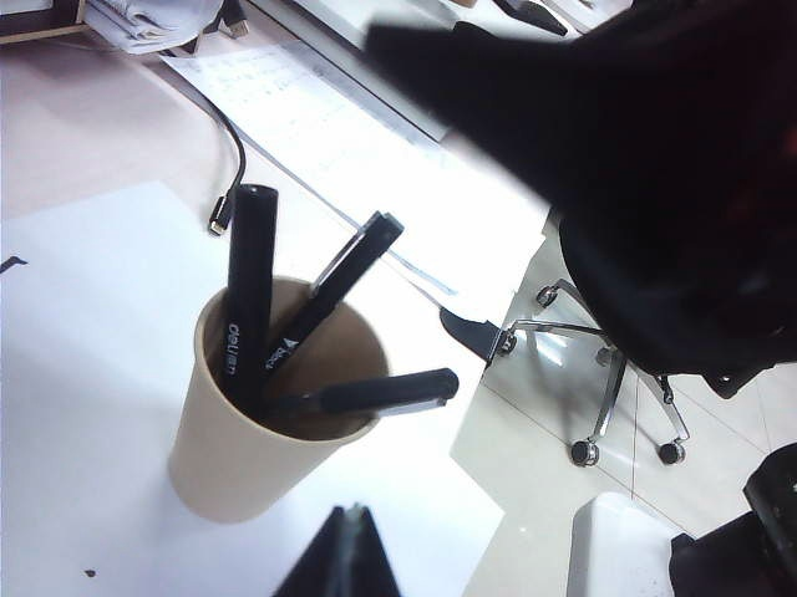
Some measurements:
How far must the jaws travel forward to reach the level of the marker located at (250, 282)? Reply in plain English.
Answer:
0.110 m more.
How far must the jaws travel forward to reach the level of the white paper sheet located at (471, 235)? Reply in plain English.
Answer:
0.408 m more.
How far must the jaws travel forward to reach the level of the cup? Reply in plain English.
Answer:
0.083 m more.
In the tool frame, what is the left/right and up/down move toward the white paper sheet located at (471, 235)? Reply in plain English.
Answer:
Move the gripper 0.061 m right and 0.116 m down.
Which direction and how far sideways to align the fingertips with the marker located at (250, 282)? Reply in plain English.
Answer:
About 0.047 m left, I think.
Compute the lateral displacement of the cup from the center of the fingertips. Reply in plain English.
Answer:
0.054 m left to line up with the cup.
